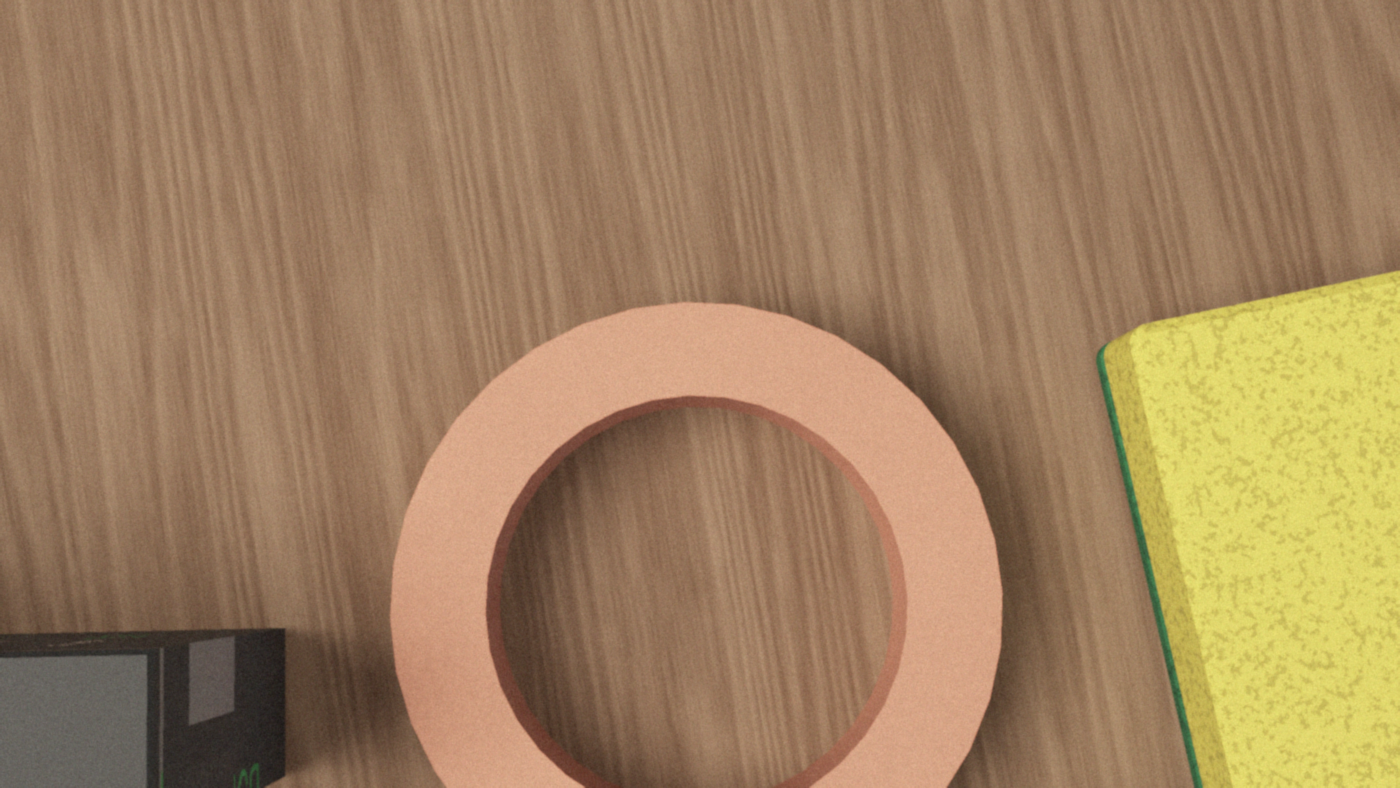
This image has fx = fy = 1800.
Query: Camera-wise, the point at (38, 785) or the point at (645, 364), which is closer?
A) the point at (38, 785)
B) the point at (645, 364)
Result: A
Query: What's the distance to the point at (854, 470) from the camera position?
A) 33.0 centimeters
B) 21.3 centimeters
Result: A
Query: Can you tell how far the point at (83, 637) is from the camera?
A) 31.7 centimeters
B) 46.8 centimeters
Result: A
Query: Let me know the depth of the point at (457, 586).
A) 32.5 centimeters
B) 46.9 centimeters
Result: A
